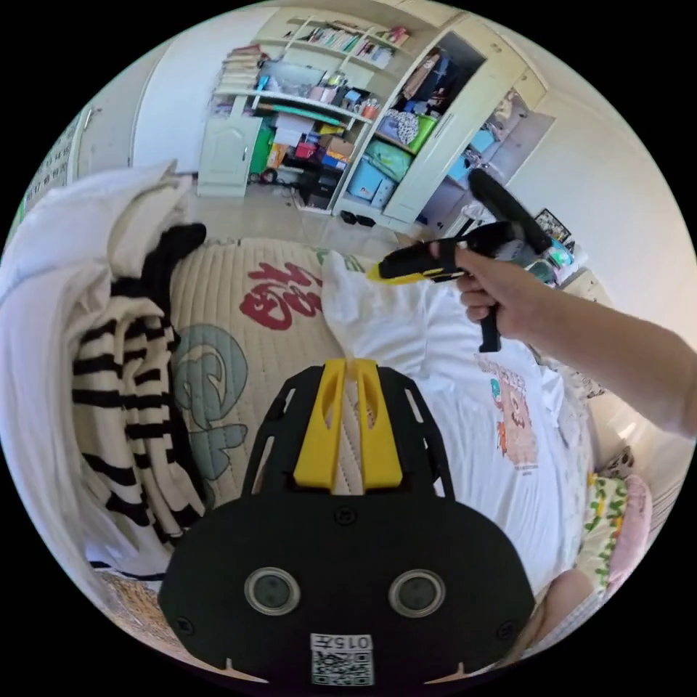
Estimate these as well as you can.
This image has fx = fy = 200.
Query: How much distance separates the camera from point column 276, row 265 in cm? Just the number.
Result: 27.1
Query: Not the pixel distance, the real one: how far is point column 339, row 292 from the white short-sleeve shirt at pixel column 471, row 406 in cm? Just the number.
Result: 27.4
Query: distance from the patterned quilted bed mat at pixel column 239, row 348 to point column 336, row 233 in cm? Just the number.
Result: 167.9
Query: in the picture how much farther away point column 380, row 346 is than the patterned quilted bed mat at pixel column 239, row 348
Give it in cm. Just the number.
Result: 8.2
